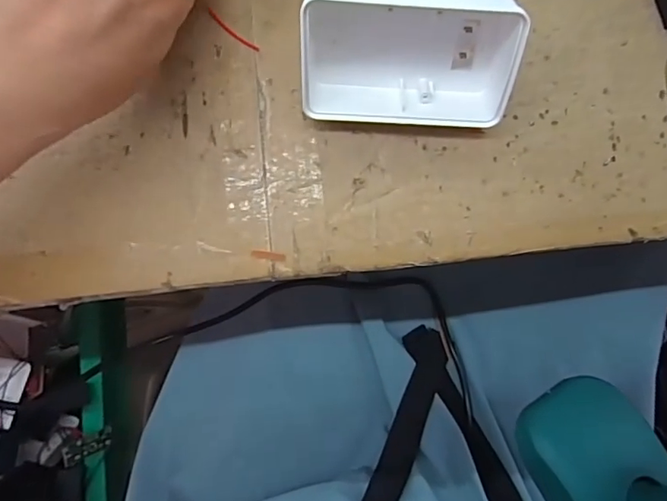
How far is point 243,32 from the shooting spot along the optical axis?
24.5 centimetres

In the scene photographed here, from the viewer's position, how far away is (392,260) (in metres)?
0.243

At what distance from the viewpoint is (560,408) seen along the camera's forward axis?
0.857ft

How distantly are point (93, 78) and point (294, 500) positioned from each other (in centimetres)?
30.5

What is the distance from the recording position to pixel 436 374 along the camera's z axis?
442 millimetres

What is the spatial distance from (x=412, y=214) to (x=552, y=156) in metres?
0.075

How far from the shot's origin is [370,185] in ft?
0.796

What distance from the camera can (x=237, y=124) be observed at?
0.244m

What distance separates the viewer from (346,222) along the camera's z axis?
0.242 meters

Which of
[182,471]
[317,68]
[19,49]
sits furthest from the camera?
[182,471]

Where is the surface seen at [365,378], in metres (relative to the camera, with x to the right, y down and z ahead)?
(0.027, 0.101, 0.417)

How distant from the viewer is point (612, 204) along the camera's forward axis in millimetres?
242

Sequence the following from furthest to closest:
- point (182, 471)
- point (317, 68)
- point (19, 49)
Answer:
point (182, 471) → point (317, 68) → point (19, 49)

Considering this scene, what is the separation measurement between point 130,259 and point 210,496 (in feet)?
0.745

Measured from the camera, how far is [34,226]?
242 mm

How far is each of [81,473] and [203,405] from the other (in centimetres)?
13.1

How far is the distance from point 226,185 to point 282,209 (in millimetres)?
28

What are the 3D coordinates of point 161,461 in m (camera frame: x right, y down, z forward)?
(-0.129, 0.159, 0.416)

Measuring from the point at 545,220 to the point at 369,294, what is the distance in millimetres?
204

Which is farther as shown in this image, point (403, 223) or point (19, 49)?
point (403, 223)

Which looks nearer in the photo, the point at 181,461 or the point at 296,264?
the point at 296,264

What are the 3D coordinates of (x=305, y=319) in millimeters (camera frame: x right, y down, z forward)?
(-21, 54, 415)

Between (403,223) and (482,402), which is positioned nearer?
(403,223)
